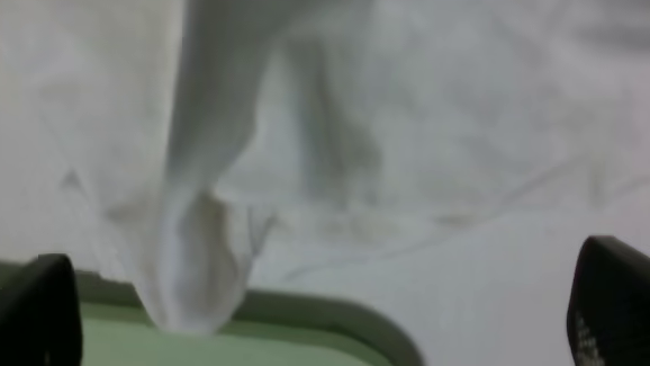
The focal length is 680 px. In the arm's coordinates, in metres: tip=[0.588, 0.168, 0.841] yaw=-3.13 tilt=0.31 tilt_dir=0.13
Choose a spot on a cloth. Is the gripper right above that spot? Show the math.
Cloth: pixel (324, 60)
Spot straight below the gripper: (394, 111)
Gap right in the image: about -0.020 m
Gap up in the image: about 0.015 m
Image right, in the arm's axes = (cos(yaw), sin(yaw)) = (cos(-3.13), sin(-3.13)) = (-1.000, -0.012)
Image up, in the arm's axes = (-sin(yaw), cos(yaw)) = (0.012, -1.000)
Move = gap right * image right + gap up * image up = -0.020 * (-1.000, -0.012) + 0.015 * (0.012, -1.000) = (0.020, -0.015) m
Target = tip + move = (0.588, 0.168) + (0.020, -0.015) = (0.608, 0.153) m
Distance to move = sqrt(0.020^2 + (-0.015)^2) = 0.025 m
Lined up (within 0.02 m)? 0.025 >= 0.02, so no
